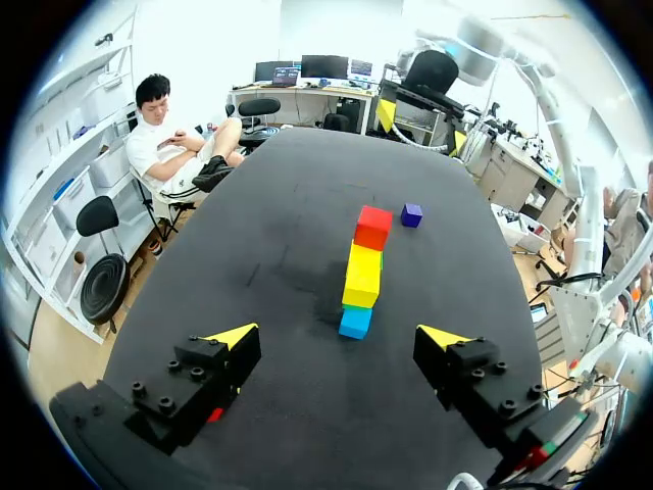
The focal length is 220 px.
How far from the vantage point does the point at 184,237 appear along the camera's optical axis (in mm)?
315

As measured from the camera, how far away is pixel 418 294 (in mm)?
291

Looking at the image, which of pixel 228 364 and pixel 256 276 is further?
pixel 256 276

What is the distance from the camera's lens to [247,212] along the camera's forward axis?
370mm

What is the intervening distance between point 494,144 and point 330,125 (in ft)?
5.752

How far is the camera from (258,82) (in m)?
2.281

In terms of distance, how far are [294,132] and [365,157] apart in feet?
0.966

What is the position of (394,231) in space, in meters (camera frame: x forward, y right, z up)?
(0.373, 0.103, 0.033)

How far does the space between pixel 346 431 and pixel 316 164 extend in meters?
0.533

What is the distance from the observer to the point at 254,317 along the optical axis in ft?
0.808

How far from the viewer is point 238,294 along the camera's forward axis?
0.264 meters

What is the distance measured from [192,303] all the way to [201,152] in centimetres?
119.1

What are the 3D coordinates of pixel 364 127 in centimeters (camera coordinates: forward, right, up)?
(215.1, 32.3, 139.6)

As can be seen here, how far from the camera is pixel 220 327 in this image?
230mm

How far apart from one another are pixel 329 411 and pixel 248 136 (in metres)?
1.535

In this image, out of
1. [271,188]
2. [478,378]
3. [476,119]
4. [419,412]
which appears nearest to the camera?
[478,378]

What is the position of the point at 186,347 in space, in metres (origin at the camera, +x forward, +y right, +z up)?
(0.062, -0.058, -0.038)

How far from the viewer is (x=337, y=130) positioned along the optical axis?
6.751 ft

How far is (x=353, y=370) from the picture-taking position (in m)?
0.217

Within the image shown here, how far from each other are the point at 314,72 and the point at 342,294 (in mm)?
2988

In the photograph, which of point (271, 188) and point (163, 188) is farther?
point (163, 188)

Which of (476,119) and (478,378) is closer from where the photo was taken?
(478,378)

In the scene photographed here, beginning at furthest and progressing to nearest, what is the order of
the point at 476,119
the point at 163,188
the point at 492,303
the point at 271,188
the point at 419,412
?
the point at 476,119 → the point at 163,188 → the point at 271,188 → the point at 492,303 → the point at 419,412
